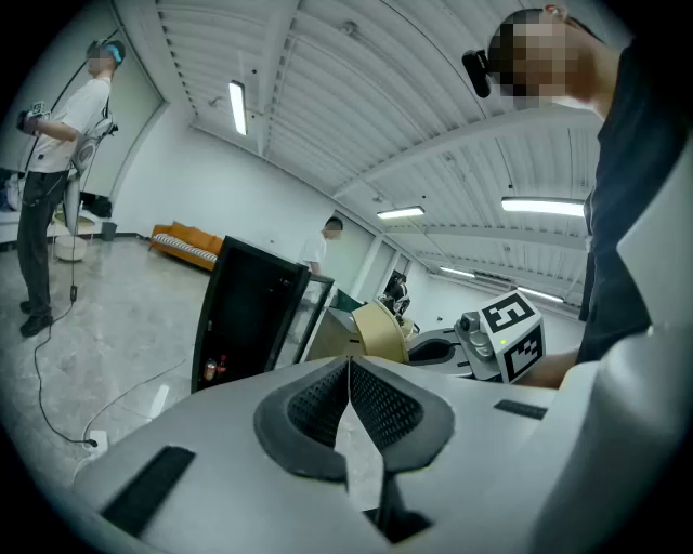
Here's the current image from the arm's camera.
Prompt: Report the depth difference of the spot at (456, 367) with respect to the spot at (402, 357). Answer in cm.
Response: -4.0 centimetres

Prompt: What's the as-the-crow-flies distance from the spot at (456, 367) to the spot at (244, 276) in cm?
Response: 84.3 centimetres

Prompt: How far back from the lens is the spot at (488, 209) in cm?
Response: 202.0 centimetres

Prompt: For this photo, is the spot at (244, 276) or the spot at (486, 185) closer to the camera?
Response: the spot at (244, 276)

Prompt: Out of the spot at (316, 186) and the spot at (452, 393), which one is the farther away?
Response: the spot at (316, 186)

